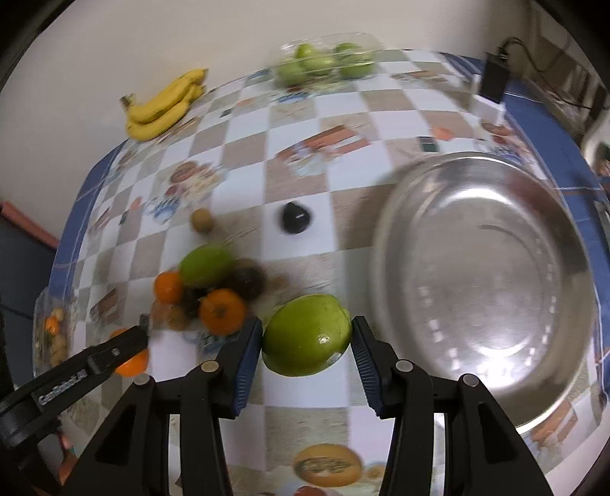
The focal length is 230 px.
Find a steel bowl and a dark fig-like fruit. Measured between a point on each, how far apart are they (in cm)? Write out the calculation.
Steel bowl: at (484, 290), depth ≈ 14.9 cm
Dark fig-like fruit: at (295, 218), depth ≈ 19.3 cm
Gap across the image ≈ 16.7 cm
Depth gap = 19.3 − 14.9 = 4.4 cm
Total distance = √(gap across the image² + depth gap²) = √(16.7² + 4.4²) = 17.3 cm
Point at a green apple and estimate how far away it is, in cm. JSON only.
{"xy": [307, 335], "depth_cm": 10.1}
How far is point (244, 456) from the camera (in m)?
0.144
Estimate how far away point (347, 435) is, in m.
0.138
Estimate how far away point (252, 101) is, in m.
0.317
